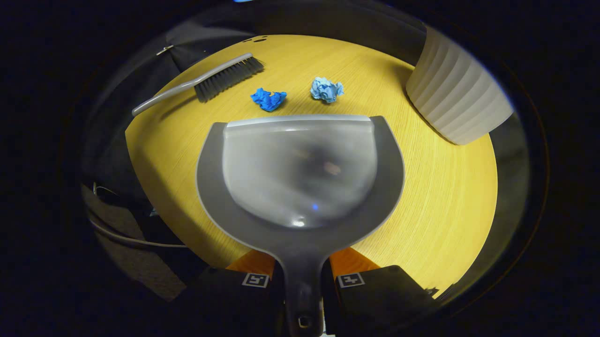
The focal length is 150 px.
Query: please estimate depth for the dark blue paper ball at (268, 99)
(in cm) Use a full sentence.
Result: The dark blue paper ball at (268, 99) lies at roughly 18 cm from the camera.
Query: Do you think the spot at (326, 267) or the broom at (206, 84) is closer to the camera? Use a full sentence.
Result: Depth-wise, of the spot at (326, 267) and the broom at (206, 84), the nearer is the spot at (326, 267).
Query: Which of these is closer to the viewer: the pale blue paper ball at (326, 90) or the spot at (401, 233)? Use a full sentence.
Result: Between the pale blue paper ball at (326, 90) and the spot at (401, 233), the one that comes first in depth is the spot at (401, 233).
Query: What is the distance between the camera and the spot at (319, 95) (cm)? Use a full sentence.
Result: The spot at (319, 95) appears at a camera distance of 19 cm.
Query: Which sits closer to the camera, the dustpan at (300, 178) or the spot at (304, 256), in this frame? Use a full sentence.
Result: The nearer to the camera, of the dustpan at (300, 178) and the spot at (304, 256), is the spot at (304, 256).
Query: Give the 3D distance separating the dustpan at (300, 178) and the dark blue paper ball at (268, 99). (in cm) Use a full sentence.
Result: The dustpan at (300, 178) and the dark blue paper ball at (268, 99) are 13 cm apart.
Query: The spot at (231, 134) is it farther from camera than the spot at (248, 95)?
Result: No
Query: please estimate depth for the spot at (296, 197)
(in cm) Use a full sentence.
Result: Seen from the camera, the spot at (296, 197) lies at a depth of 15 cm.
